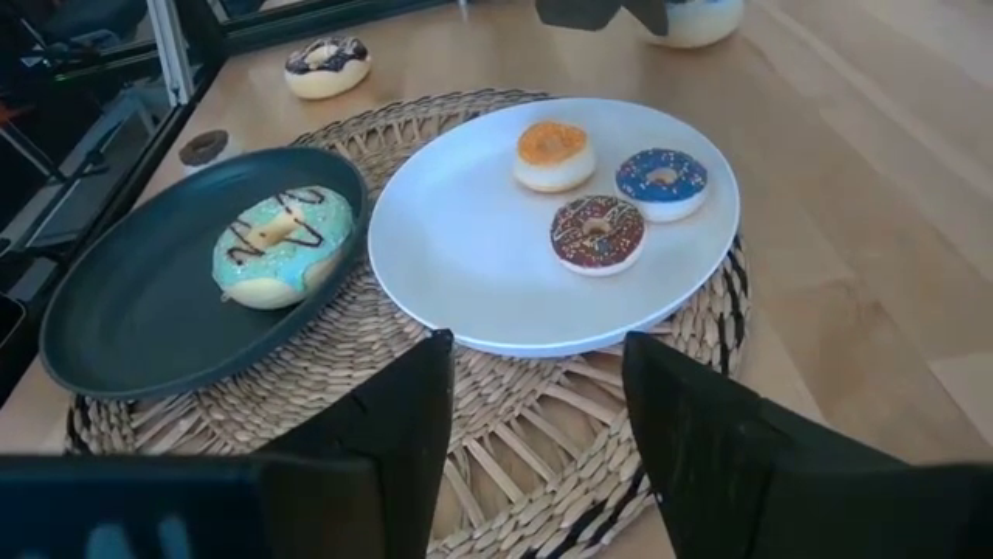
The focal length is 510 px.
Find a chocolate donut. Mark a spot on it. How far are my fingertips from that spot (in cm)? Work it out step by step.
Where the fingertips would meet: at (547, 364), depth ≈ 10.9 cm
Chocolate donut: at (598, 224), depth ≈ 26.1 cm
Ahead = object depth − fingertip depth = 26.1 − 10.9 = 15.2 cm
Right of the fingertips ≈ 4.1 cm
Down from the fingertips ≈ -4.6 cm
Total distance = √(ahead² + right² + down²) = √(15.2² + 4.1² + (-4.6)²) = 16.4 cm
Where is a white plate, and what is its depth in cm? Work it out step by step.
Location: (474, 277)
Edges: (370, 259), (738, 197)
Size in pixels = √((738 − 370)² + (259 − 197)²) = 373 px
Real size ≈ 18.9 cm
Depth = focal length × real size ÷ size in pixels = 510 × 18.9 ÷ 373 = 25.8 cm
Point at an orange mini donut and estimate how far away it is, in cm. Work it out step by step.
Location: (556, 160)
Edges: (517, 156), (593, 156)
Size in pixels = 593 − 517 = 76 px
Real size ≈ 4.5 cm
Depth = focal length × real size ÷ size in pixels = 510 × 4.5 ÷ 76 = 30.2 cm
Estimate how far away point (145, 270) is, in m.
0.322
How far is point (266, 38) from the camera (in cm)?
59.9
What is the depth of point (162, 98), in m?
0.544
